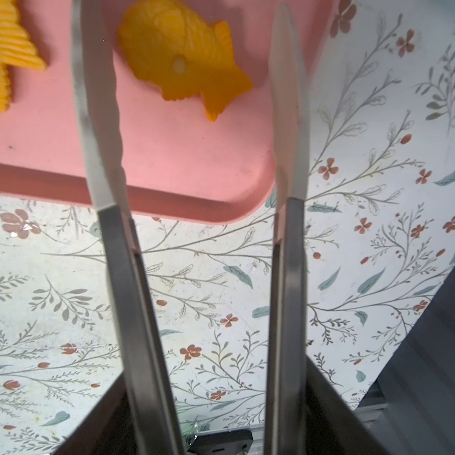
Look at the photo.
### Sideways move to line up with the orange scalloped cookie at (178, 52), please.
left by 0.02 m

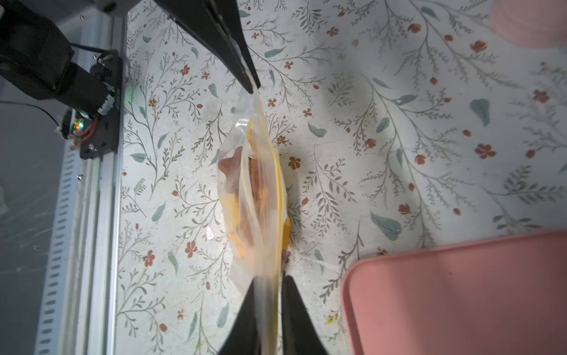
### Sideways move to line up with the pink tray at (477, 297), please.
right by 0.18 m

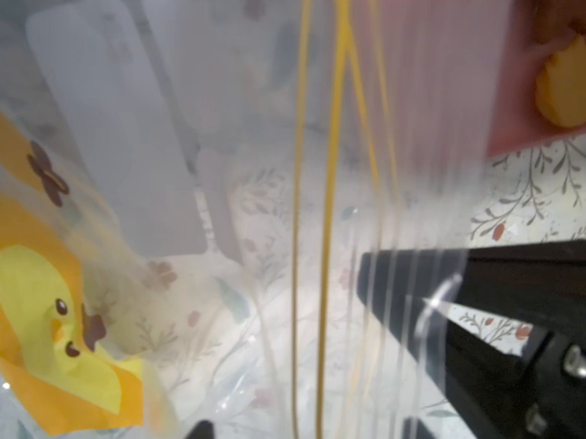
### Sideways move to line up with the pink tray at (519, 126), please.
right by 0.12 m

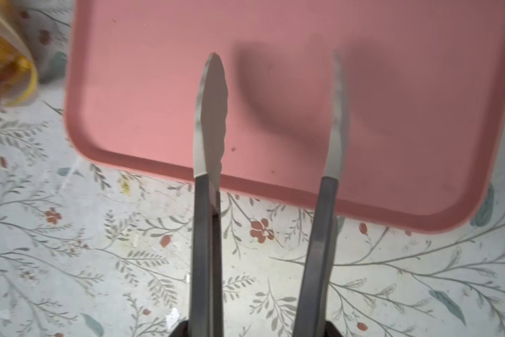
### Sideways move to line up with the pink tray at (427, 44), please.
right by 0.11 m

